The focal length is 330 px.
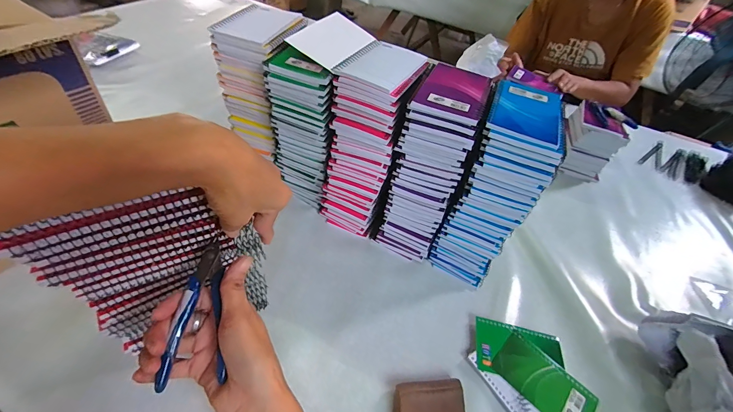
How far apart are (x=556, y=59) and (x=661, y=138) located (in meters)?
0.414

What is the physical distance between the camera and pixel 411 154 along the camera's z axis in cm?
45.0

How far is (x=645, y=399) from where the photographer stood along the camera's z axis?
1.542 ft

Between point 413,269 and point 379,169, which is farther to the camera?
point 413,269

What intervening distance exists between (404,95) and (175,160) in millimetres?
311

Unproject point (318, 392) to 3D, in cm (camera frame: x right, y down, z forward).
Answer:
(-6.1, 23.7, 41.9)

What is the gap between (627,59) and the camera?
1.046 metres

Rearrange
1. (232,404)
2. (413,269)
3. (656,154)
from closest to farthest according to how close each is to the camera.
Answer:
(232,404), (413,269), (656,154)

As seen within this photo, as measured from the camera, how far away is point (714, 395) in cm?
38.4

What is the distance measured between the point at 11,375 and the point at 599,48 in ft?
5.047

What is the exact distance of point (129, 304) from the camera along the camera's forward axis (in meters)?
0.320

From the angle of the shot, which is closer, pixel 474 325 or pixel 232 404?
pixel 232 404

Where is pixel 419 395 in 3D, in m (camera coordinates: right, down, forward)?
(0.065, 0.236, 0.411)

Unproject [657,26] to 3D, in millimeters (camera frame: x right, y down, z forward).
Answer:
(869, -537, 987)

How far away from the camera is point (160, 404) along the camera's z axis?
1.270 ft

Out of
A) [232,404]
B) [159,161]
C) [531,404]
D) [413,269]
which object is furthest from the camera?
[413,269]

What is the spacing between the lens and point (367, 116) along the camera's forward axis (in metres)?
0.445

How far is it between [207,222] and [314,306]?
0.245 metres

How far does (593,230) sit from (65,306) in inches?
36.83

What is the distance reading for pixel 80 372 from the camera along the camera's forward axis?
399 mm

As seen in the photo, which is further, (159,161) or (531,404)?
(531,404)

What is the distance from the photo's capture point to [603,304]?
558 millimetres

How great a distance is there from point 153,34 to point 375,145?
3.239ft
